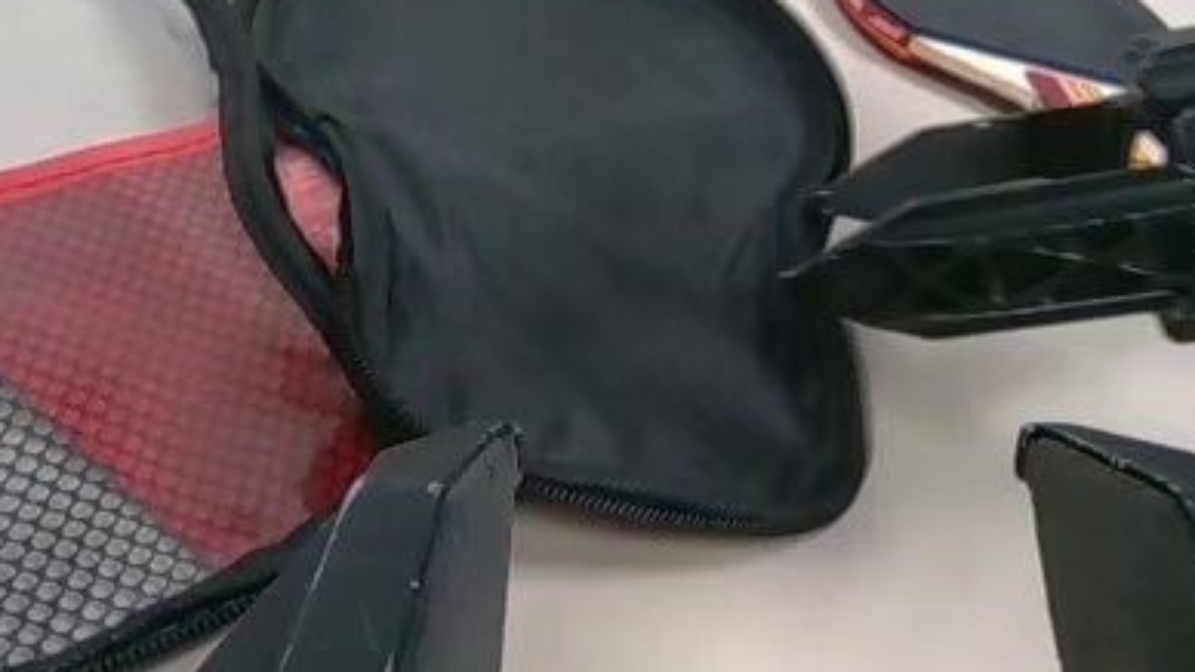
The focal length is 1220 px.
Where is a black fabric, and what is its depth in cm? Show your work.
Location: (583, 131)
Endpoints: (241, 215), (817, 215)
Apparent size = 817 − 241 = 576 px
Actual size ≈ 14.4 cm
Depth = focal length × actual size / apparent size = 1220 × 14.4 / 576 = 30.5 cm
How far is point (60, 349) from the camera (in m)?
0.228
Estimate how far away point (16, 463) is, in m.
0.209
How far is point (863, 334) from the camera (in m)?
0.309
